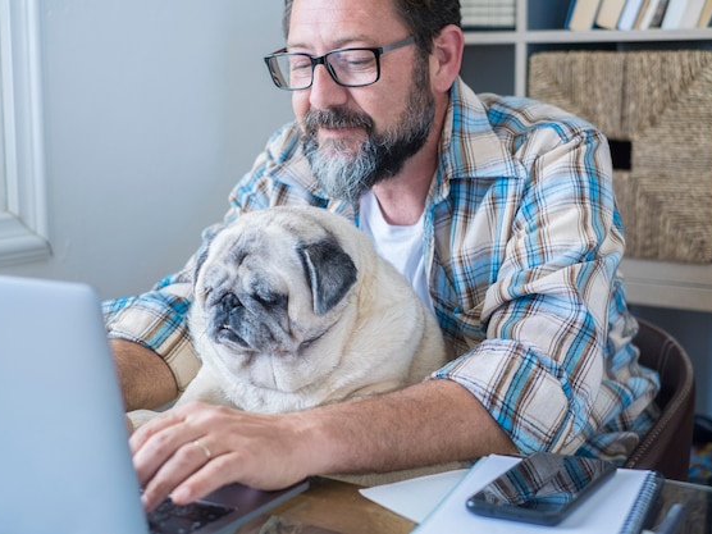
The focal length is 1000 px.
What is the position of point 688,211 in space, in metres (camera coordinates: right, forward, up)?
(0.73, 2.20, 0.12)

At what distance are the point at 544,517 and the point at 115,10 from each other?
4.89 ft

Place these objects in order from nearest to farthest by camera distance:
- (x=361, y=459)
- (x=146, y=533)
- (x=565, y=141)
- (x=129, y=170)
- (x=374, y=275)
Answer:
(x=146, y=533) → (x=361, y=459) → (x=374, y=275) → (x=565, y=141) → (x=129, y=170)

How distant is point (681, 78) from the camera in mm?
2160

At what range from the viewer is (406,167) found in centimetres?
158

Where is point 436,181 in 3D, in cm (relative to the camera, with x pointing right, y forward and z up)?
(12, 152, 13)

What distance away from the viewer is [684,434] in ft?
4.62

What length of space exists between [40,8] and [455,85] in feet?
2.51

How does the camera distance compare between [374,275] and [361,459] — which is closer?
[361,459]

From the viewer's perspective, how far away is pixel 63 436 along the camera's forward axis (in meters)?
0.76

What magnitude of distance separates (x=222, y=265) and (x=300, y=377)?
0.55 feet

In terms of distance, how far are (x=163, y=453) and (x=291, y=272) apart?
35cm

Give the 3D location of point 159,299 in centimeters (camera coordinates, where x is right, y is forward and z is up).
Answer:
(-30, 154, -5)

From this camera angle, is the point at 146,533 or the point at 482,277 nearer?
the point at 146,533

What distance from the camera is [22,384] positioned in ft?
2.49

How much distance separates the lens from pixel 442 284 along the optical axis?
1.50 meters

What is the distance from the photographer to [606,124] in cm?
224

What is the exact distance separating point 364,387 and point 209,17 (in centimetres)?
126

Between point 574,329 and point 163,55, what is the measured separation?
118 cm

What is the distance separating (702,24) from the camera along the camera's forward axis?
2178 millimetres

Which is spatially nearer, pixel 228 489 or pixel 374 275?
pixel 228 489

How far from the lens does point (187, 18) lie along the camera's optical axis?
2150mm

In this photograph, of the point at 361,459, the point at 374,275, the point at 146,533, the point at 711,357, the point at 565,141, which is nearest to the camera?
the point at 146,533
